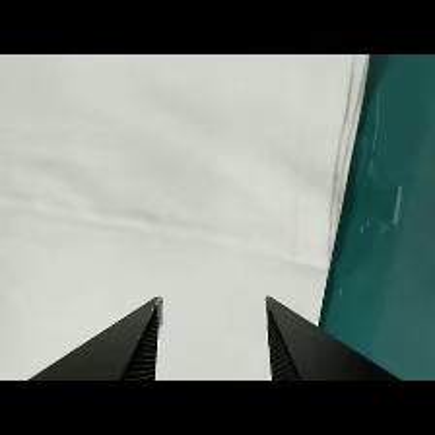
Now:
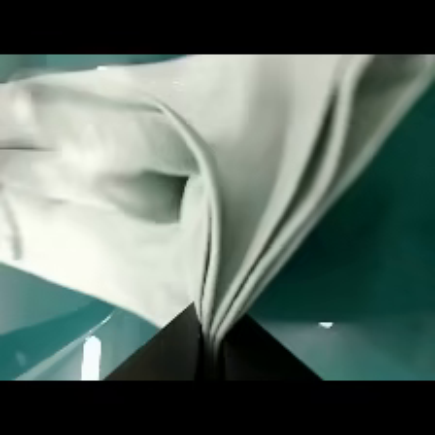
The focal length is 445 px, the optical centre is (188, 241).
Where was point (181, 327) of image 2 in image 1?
on the gripper
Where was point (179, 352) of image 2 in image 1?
on the gripper
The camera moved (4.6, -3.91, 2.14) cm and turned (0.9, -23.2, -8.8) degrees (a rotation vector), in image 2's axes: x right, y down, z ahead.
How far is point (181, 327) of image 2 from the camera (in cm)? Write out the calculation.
In image 1: it moves with the camera, so can't triangulate
Depth by eye ≈ 13.6 cm
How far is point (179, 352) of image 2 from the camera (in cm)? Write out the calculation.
In image 1: it moves with the camera, so can't triangulate
Depth by eye ≈ 11.9 cm
